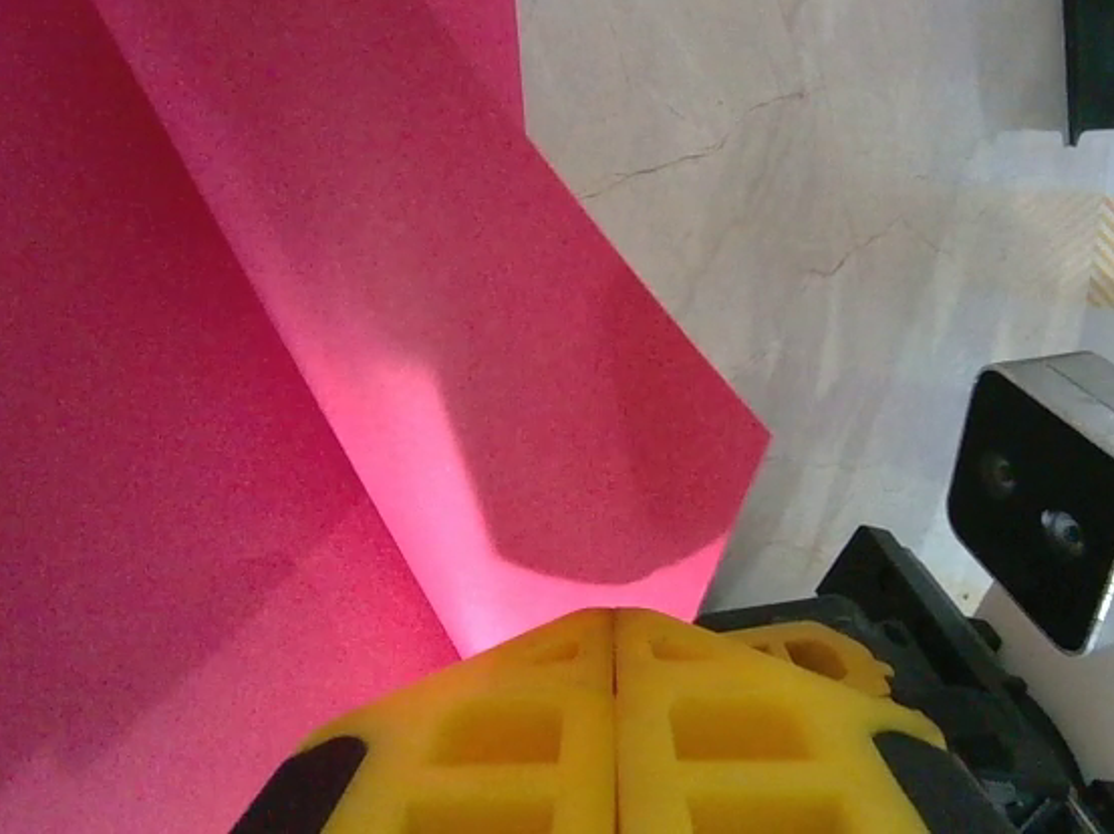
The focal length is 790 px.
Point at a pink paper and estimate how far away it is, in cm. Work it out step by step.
Pixel: (552, 456)
Endpoints: (261, 295), (529, 143)
Size in the image = √((529 - 261)² + (295 - 143)²) = 308 px
True size ≈ 3.4 cm
Depth = focal length × true size / size in the image = 790 × 3.4 / 308 = 8.7 cm
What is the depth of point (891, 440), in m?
0.285
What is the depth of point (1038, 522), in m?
0.145
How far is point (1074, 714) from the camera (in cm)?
15.6
